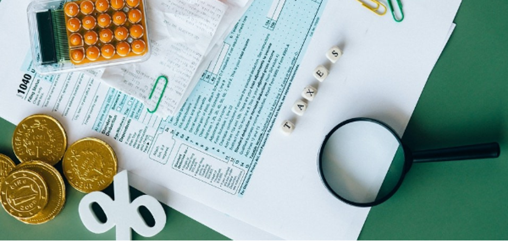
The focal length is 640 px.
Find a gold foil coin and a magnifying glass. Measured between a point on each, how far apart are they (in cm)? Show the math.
Gold foil coin: at (52, 189), depth ≈ 49.2 cm
Magnifying glass: at (378, 160), depth ≈ 48.3 cm
Offset in the image plane ≈ 25.0 cm
Depth offset = 49.2 − 48.3 = 0.9 cm
Distance = √(offset in the image plane² + depth offset²) = √(25.0² + 0.9²) = 25.0 cm
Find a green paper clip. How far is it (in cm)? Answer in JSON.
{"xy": [161, 93], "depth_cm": 48.8}
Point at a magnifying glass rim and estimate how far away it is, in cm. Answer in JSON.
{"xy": [397, 185], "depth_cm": 47.3}
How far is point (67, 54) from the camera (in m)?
0.481
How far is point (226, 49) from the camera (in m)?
0.493
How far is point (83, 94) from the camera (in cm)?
49.6
